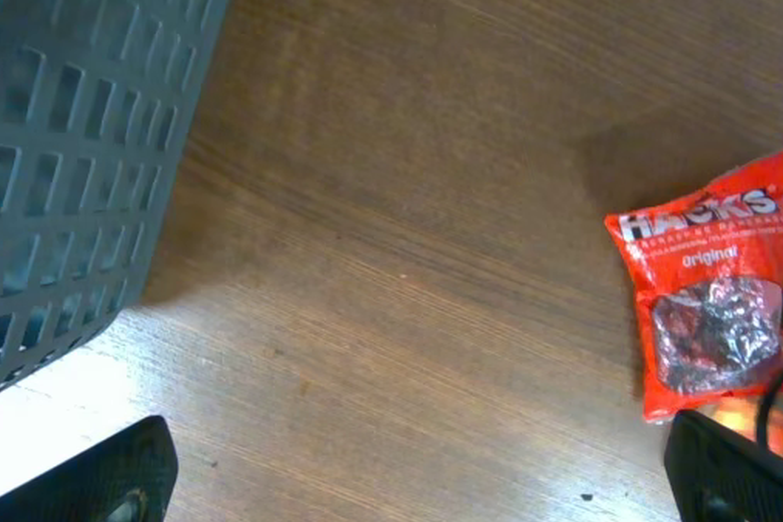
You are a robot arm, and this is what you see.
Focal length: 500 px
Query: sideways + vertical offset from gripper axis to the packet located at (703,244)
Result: To center the packet located at (703,244) on the tool axis, the gripper moves 17 cm to the right and 5 cm down.
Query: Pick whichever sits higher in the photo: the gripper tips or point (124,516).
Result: In the photo, the gripper tips appear higher than point (124,516).
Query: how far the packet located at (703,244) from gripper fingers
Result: Distance from the claw tips to the packet located at (703,244) is estimated at 28 cm.
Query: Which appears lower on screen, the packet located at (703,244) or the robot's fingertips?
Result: In the image, the robot's fingertips appear lower than the packet located at (703,244).
